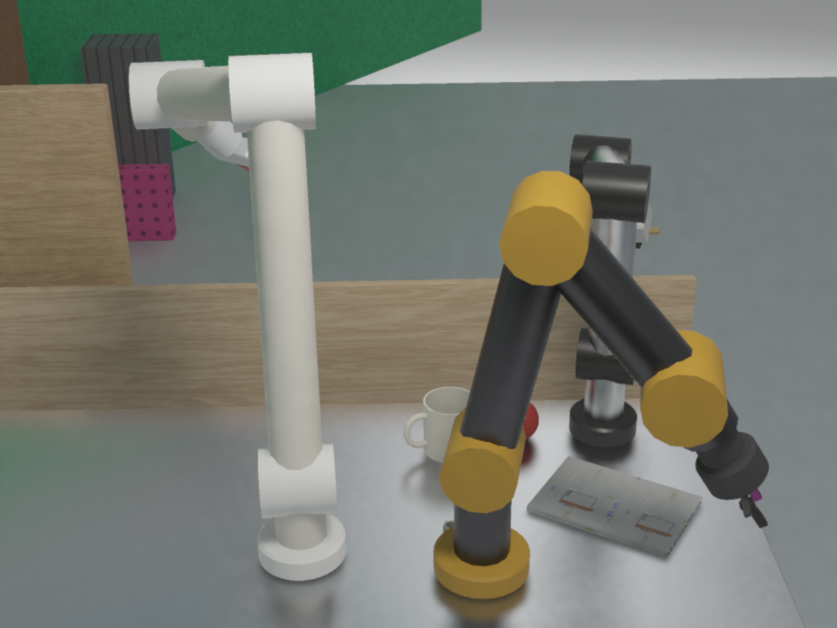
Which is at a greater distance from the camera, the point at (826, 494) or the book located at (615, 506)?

The point at (826, 494)

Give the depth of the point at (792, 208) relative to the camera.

4.62 m

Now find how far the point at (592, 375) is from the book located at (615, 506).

0.21 m

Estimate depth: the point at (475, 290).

2.14 m

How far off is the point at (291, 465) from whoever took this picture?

1.59 m

